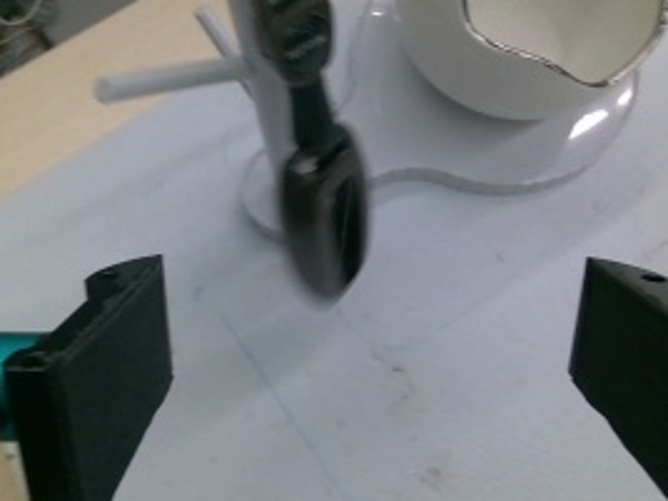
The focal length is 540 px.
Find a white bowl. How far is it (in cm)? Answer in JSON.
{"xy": [527, 36], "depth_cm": 31.4}
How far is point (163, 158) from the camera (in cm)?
31.9
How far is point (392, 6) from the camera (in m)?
0.324
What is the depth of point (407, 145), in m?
0.301
